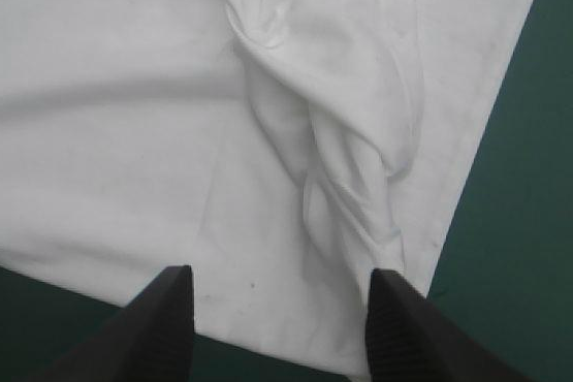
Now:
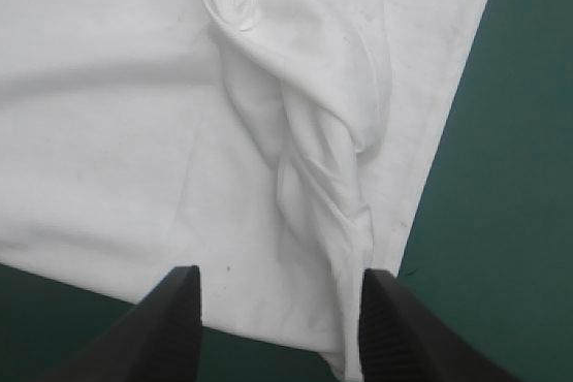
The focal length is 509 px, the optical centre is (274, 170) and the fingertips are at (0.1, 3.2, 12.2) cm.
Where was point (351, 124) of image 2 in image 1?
[382, 147]
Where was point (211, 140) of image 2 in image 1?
[235, 156]
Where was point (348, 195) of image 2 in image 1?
[378, 221]
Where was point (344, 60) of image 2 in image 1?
[374, 81]
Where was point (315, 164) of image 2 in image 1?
[343, 188]
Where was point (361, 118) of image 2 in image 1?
[393, 141]
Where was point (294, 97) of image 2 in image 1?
[322, 118]
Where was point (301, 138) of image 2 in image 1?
[329, 161]
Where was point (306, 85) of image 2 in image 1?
[334, 106]
